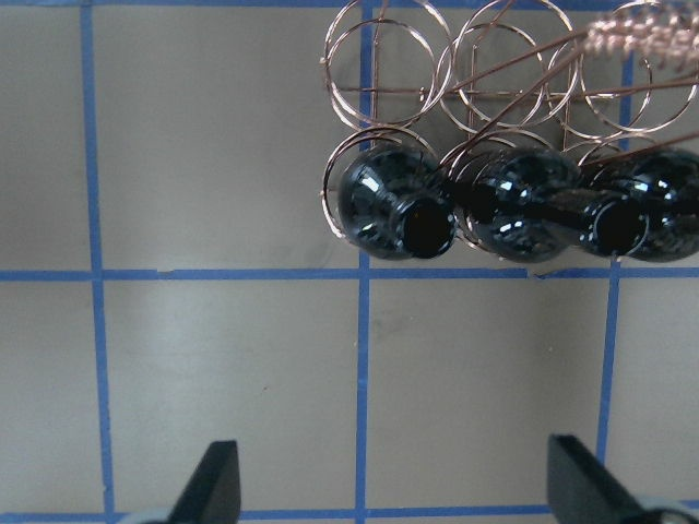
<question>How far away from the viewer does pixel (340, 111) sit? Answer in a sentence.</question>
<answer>The camera sees pixel (340, 111) at a depth of 17.4 inches.</answer>
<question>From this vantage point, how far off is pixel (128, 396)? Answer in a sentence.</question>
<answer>The depth of pixel (128, 396) is 18.9 inches.</answer>
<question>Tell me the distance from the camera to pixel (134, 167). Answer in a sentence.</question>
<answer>By my estimate, pixel (134, 167) is 17.8 inches from the camera.</answer>
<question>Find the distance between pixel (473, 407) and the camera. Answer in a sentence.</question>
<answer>The z-distance from the camera to pixel (473, 407) is 19.3 inches.</answer>
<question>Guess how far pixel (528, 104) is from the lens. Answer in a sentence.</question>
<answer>The estimated depth of pixel (528, 104) from the camera is 17.8 inches.</answer>
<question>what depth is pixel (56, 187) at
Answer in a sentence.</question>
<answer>The camera is separated from pixel (56, 187) by 17.9 inches.</answer>
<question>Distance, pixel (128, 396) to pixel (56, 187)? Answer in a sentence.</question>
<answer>A straight line from pixel (128, 396) to pixel (56, 187) would be 8.0 inches long.</answer>
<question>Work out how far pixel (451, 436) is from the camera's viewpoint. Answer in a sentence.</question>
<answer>Measured from the camera, pixel (451, 436) is 19.5 inches away.</answer>
